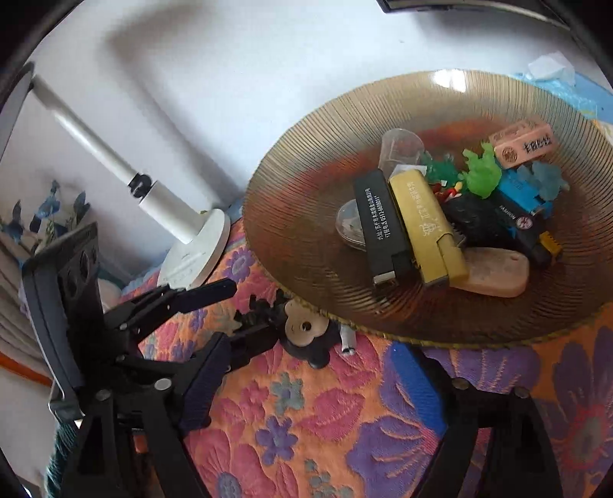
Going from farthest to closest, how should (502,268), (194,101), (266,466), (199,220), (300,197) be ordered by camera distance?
(199,220) → (194,101) → (300,197) → (266,466) → (502,268)

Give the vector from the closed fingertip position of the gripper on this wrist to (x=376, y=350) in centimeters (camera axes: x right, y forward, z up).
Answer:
(3.8, -0.1, -0.9)

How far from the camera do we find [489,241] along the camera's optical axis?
10.7cm

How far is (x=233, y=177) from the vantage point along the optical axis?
34.1cm

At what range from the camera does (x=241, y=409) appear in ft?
0.490

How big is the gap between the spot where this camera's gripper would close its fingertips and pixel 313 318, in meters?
0.014

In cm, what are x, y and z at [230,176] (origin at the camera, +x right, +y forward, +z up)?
(-12.5, 33.8, 15.0)

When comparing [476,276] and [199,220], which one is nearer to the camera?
[476,276]

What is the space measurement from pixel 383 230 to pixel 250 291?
136mm

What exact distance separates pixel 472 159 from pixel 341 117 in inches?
5.34

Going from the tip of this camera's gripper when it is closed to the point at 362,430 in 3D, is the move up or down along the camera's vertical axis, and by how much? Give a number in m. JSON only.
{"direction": "down", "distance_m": 0.050}

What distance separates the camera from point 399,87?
0.176m

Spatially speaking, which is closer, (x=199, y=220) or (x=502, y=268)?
(x=502, y=268)

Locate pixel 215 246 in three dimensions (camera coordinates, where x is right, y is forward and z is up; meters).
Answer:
(-0.112, 0.266, 0.030)

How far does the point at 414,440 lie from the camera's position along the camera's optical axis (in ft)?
0.290

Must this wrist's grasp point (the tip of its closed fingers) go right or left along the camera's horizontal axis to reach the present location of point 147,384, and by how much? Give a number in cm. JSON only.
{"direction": "left", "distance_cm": 8.8}

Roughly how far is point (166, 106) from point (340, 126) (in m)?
0.251

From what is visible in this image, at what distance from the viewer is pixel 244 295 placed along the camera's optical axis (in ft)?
0.706

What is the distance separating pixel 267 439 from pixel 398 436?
0.085 m

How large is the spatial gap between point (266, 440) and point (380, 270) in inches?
5.17

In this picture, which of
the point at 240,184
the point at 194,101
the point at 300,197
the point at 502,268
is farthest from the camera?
the point at 240,184

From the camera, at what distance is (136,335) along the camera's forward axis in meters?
0.139

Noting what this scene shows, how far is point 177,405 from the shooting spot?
60 mm

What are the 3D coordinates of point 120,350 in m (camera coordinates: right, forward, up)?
(-0.120, 0.108, -0.050)

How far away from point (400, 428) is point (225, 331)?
165 mm

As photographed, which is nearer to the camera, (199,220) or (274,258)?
(274,258)

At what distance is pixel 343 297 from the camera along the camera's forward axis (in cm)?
10.7
